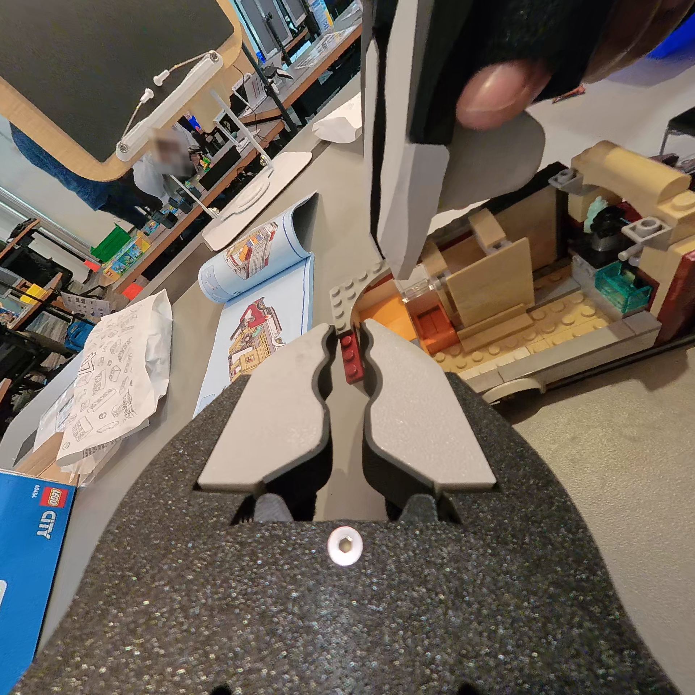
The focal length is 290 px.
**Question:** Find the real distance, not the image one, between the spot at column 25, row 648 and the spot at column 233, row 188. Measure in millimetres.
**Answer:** About 1773 millimetres.

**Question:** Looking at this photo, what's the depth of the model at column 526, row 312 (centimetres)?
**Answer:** About 14.0 centimetres.

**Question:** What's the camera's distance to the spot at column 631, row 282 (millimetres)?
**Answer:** About 108 millimetres.

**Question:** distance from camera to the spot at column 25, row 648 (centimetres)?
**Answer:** About 21.3 centimetres.

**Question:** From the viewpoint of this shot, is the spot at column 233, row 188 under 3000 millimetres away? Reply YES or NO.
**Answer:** YES.

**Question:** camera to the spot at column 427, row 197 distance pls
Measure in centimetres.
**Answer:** About 10.5 centimetres.

